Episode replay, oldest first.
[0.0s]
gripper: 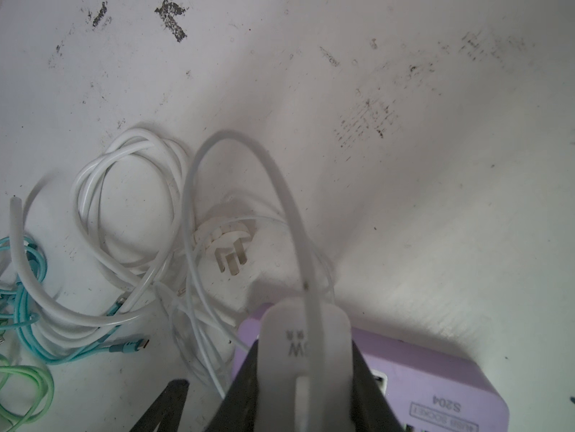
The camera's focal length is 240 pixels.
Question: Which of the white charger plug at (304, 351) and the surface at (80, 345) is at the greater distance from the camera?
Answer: surface at (80, 345)

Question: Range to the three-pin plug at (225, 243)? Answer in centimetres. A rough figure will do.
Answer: 21

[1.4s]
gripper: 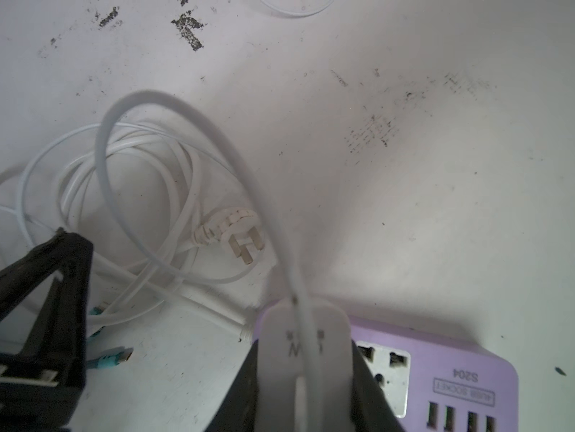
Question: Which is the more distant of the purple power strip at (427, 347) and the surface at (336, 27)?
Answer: surface at (336, 27)

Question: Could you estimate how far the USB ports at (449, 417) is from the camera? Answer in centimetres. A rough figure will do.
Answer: 14

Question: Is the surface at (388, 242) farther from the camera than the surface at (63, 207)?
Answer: no

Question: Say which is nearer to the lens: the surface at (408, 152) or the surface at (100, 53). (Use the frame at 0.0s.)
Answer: surface at (408, 152)

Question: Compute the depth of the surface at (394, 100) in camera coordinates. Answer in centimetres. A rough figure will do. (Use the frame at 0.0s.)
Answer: 17

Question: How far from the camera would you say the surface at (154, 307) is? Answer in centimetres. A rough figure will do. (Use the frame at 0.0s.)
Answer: 23

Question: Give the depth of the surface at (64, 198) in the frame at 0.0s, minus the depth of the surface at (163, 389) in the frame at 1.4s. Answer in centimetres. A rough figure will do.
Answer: 8

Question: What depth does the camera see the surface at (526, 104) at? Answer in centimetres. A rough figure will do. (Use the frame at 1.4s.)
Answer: 19

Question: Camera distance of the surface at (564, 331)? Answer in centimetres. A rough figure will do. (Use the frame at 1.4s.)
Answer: 16

